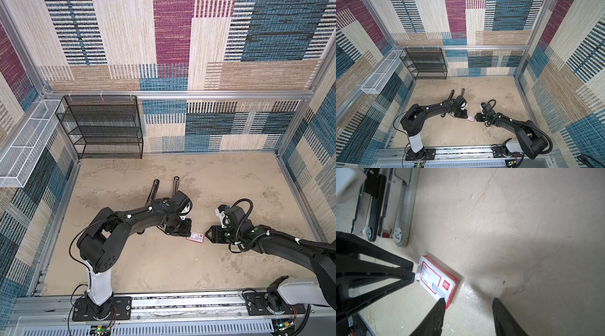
you're the gripper. is the opened stapler seen at (400, 211) less than 8 centimetres from your fingertips? Write 1 for yes and 0 for no.
0
